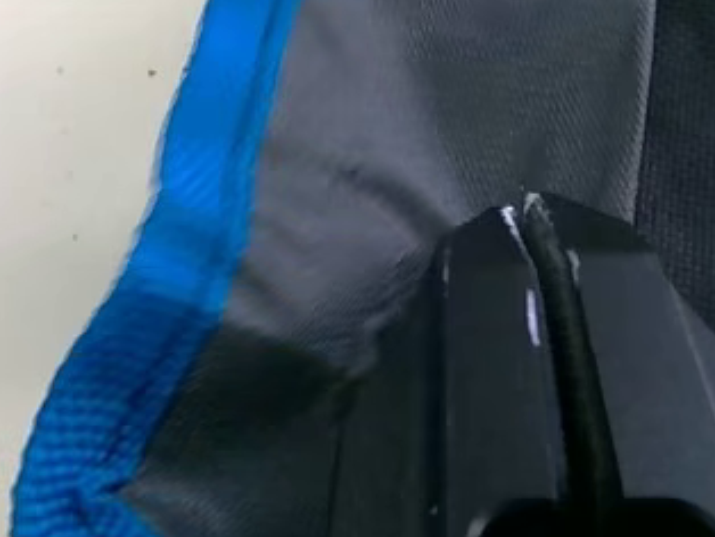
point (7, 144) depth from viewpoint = 4.4 in.
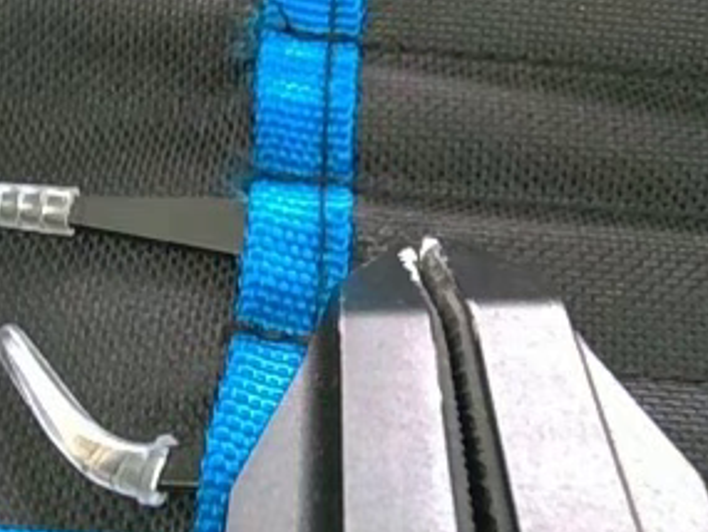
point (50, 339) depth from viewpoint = 4.0 in.
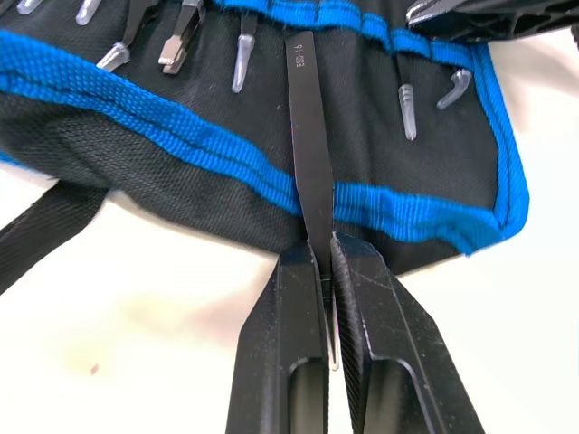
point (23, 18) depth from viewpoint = 4.5 in.
